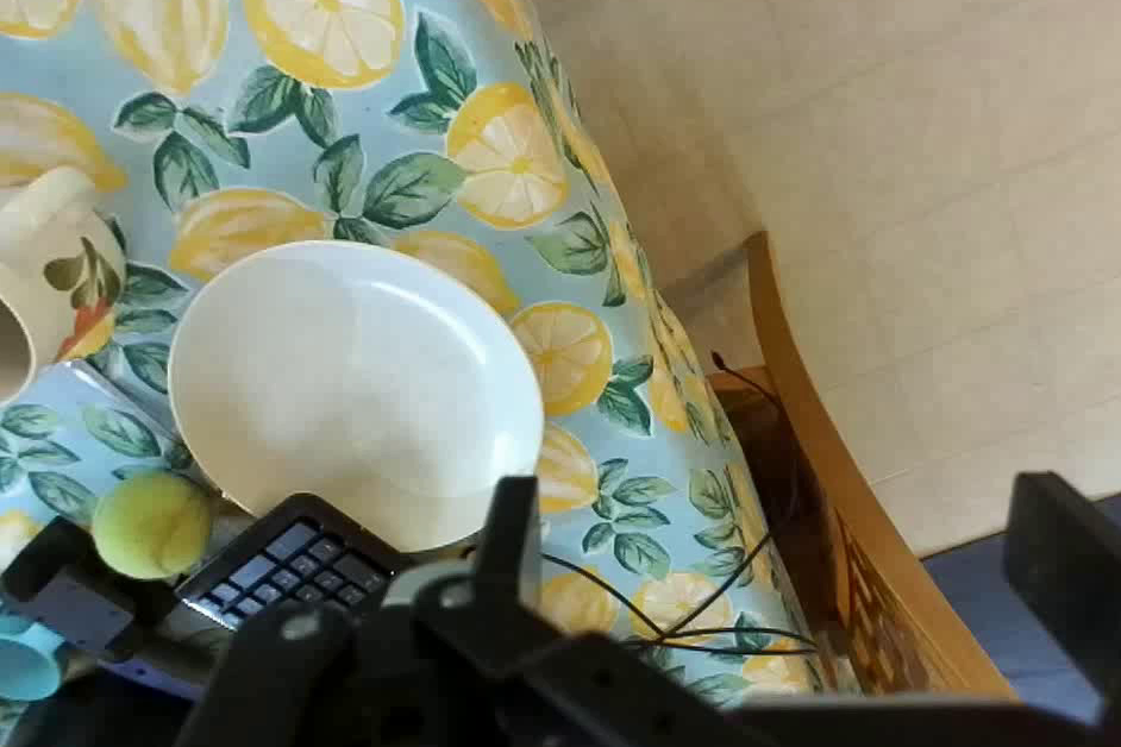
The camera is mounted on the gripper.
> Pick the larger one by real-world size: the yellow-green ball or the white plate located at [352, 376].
the white plate
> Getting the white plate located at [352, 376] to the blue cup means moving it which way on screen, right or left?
left
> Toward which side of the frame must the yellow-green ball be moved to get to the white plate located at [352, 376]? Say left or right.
right
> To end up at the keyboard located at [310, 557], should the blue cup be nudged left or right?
right
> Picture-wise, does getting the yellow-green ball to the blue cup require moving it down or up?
down
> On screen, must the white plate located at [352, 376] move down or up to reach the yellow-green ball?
down
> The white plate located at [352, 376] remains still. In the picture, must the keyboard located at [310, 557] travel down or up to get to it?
up
